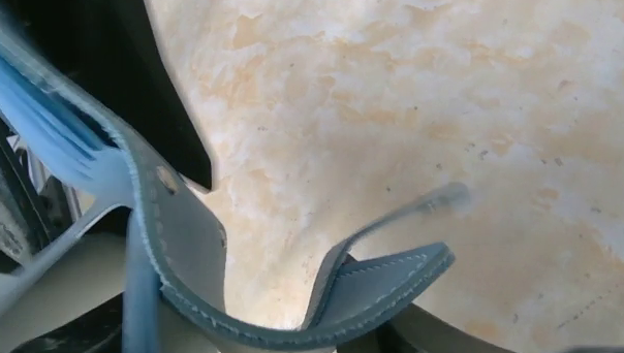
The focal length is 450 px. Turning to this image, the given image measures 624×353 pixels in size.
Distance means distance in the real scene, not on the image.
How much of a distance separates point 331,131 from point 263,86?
0.077 meters

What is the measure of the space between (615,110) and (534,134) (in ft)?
0.087

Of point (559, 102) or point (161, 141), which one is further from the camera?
point (559, 102)

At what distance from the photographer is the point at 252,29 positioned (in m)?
0.333

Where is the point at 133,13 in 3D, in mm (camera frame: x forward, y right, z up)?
(140, -57, 52)

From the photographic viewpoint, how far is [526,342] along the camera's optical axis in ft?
0.535

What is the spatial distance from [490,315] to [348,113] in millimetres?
125

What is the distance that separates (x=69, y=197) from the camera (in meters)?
0.460

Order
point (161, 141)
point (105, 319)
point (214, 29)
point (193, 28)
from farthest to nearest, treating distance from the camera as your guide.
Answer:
point (193, 28), point (214, 29), point (161, 141), point (105, 319)

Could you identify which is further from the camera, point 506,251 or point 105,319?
point 506,251

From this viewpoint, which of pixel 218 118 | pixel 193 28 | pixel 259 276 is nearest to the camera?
pixel 259 276

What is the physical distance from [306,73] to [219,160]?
8.6cm

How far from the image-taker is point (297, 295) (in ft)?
0.768

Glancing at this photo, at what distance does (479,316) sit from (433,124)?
8.8 centimetres

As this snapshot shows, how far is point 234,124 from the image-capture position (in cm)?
31.3

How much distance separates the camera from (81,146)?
0.103 meters

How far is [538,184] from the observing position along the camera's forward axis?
17.8 cm

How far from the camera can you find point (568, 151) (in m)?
0.175

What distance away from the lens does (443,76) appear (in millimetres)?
219

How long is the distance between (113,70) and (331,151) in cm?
13.3

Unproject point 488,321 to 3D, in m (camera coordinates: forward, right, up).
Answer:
(0.173, 0.067, -0.055)

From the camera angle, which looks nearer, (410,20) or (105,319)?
(105,319)

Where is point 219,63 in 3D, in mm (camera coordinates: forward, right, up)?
(350, -73, 89)
